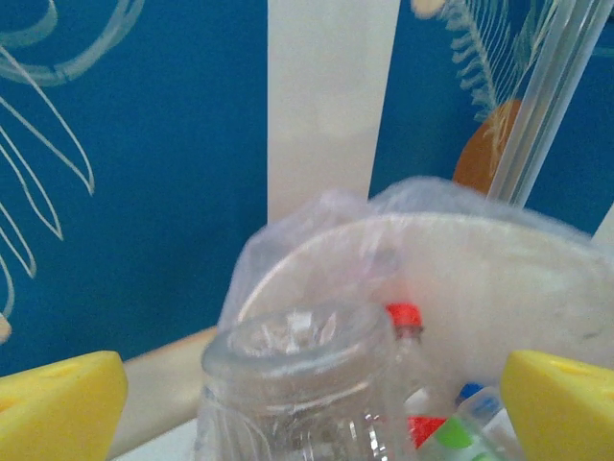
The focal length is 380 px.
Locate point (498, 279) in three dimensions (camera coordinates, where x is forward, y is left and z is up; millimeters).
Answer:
(275, -140, -36)

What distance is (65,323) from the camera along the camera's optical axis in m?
0.29

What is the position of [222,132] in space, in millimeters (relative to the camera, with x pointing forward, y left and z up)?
(283, 64, 74)

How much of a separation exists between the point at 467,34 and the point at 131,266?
1.248 feet

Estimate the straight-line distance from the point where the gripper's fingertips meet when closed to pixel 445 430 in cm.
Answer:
12.3

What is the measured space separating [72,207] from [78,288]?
6.9 centimetres

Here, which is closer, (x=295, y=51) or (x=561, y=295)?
(x=561, y=295)

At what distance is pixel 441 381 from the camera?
13.02 inches

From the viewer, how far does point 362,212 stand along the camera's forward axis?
0.26 meters

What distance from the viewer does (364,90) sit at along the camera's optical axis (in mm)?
338

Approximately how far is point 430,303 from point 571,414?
0.764ft

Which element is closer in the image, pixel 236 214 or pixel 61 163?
pixel 61 163

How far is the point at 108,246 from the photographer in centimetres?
28.1

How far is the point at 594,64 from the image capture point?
44.6 centimetres

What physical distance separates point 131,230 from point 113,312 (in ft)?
0.26

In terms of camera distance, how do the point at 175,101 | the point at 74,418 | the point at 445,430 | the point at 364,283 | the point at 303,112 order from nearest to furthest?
the point at 74,418 → the point at 445,430 → the point at 175,101 → the point at 364,283 → the point at 303,112

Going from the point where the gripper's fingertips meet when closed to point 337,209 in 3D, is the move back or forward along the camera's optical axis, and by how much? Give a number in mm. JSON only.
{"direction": "forward", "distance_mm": 153}

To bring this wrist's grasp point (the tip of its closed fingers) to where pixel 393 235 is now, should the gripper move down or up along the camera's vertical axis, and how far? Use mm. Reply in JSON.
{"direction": "up", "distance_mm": 31}

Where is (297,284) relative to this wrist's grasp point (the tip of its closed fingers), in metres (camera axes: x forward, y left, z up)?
(0.136, 0.007, 0.002)

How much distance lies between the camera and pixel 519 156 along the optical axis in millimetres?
528

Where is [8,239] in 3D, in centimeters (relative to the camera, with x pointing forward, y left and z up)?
(24.1, 19.3, -0.6)

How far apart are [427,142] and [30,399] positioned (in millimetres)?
423

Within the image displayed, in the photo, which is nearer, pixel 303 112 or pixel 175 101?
pixel 175 101

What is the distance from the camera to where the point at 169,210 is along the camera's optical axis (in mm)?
294

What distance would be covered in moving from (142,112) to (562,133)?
1.681ft

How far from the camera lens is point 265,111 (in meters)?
0.29

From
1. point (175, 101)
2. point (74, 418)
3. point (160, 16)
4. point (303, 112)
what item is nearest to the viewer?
point (74, 418)
